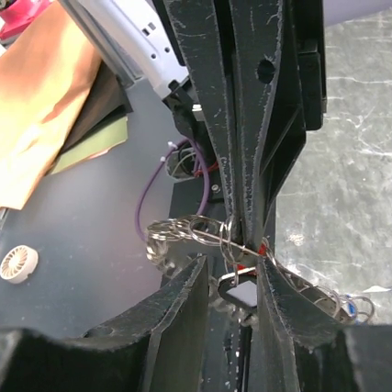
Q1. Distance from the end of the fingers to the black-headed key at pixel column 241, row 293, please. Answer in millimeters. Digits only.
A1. 29

